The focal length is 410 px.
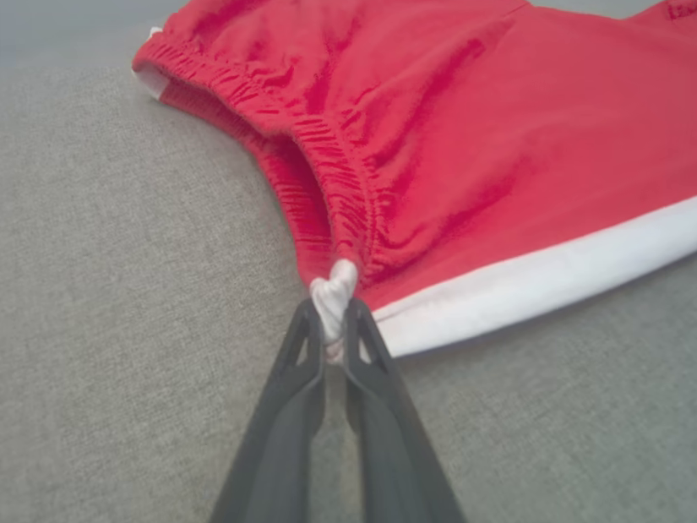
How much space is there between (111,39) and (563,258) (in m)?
0.304

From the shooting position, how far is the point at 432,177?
16.9 centimetres

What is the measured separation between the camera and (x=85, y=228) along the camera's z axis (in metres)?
0.166

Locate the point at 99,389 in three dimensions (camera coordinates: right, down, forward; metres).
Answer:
(-0.080, 0.041, 0.129)

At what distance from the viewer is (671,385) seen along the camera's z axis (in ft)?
0.458

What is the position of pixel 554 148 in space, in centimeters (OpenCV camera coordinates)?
(8.9, -4.9, 18.1)

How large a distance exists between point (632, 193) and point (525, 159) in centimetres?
4.6

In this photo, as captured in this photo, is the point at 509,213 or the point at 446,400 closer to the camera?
the point at 446,400

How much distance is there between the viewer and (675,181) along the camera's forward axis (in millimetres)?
177

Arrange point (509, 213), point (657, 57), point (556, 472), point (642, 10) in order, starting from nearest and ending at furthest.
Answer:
point (556, 472), point (509, 213), point (657, 57), point (642, 10)

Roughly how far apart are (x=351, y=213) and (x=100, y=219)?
4.22 inches

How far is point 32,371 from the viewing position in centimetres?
13.2

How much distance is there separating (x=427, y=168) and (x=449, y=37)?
9.7 cm

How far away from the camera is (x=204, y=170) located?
0.609 feet

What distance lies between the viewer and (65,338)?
13.9 cm

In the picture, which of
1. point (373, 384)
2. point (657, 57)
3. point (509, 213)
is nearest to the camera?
point (373, 384)

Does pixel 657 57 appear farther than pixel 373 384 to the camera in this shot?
Yes

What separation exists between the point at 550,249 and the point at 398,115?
0.083 metres

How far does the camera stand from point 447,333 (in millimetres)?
132

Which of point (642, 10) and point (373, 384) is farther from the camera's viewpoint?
point (642, 10)

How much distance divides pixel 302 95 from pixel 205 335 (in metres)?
0.109

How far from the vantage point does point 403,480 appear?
61mm

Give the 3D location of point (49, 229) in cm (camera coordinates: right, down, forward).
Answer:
(-12.3, -1.3, 16.6)
